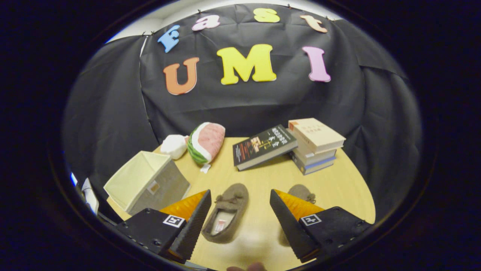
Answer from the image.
Seen from the camera, does the watermelon-slice plush at column 205, row 142 have to move closer or farther to get over to the storage box at column 147, row 181? Answer: closer
In the camera's frame, what displacement brings the storage box at column 147, row 181 to where the dark book at column 263, row 146 is? Give left/right, up/down and forward/back. In cm, please. Use signs: + is left and up and forward. Answer: -32.0, 8.5, 25.5
